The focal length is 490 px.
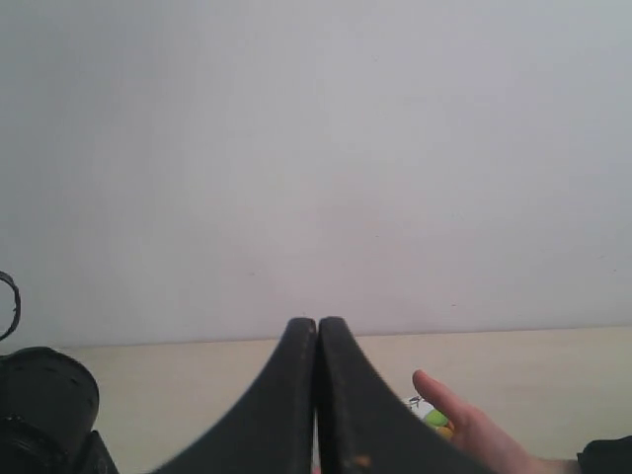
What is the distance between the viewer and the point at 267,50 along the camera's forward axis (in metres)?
0.668

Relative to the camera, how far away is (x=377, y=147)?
682mm

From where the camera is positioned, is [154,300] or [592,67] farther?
[154,300]

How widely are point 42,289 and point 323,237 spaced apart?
0.514 metres

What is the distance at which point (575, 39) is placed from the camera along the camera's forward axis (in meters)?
0.594

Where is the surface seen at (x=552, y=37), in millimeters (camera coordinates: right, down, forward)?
(290, -221, 598)

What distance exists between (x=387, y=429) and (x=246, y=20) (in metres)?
0.667

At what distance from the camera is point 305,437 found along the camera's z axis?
0.071 metres

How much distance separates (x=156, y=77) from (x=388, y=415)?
0.714 m

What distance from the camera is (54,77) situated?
0.734 meters

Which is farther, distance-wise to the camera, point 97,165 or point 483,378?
point 97,165

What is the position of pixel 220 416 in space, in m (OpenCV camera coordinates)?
(-0.123, 0.259, 0.641)

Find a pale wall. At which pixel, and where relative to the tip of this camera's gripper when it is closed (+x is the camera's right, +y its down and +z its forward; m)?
(316, 147), offset (0.001, -0.136, 0.579)

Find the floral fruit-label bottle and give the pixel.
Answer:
(433, 416)

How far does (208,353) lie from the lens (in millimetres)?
819

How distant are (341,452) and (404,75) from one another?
63.0cm

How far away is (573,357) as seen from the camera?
0.621m

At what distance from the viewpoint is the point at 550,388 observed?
573 millimetres
